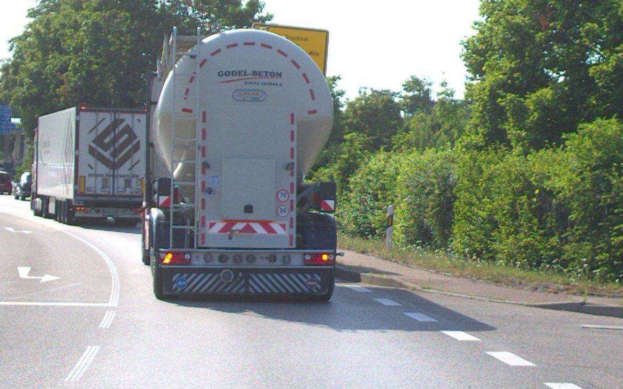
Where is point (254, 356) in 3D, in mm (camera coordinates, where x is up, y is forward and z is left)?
(-1508, 17229, 534)

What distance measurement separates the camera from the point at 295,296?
87.0ft

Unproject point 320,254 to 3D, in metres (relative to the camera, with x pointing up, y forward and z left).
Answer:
(-0.81, 24.99, -0.12)

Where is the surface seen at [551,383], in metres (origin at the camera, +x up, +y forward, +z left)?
(-1.56, 15.10, -1.99)

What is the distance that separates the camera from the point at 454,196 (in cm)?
3815

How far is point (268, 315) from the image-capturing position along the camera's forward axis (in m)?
22.8

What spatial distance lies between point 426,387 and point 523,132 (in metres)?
25.5

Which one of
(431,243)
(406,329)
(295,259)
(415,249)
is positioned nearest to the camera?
(406,329)

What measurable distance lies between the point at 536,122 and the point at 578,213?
648 centimetres

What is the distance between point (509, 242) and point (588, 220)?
2112 mm

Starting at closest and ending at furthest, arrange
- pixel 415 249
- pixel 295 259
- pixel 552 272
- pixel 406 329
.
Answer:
1. pixel 406 329
2. pixel 295 259
3. pixel 552 272
4. pixel 415 249

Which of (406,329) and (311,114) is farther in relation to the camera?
(311,114)

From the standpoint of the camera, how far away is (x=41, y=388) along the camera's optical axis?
14.3m

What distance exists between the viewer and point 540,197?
1257 inches

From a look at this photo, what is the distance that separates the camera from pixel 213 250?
24.9 metres

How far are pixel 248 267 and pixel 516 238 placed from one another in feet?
30.1

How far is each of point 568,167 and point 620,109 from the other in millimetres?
4683

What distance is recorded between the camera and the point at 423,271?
32008mm

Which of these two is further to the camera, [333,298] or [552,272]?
[552,272]

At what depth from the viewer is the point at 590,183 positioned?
99.7ft

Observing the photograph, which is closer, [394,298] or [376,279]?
[394,298]

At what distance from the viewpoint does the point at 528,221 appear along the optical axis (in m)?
32.4

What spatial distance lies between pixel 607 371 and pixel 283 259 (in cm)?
909
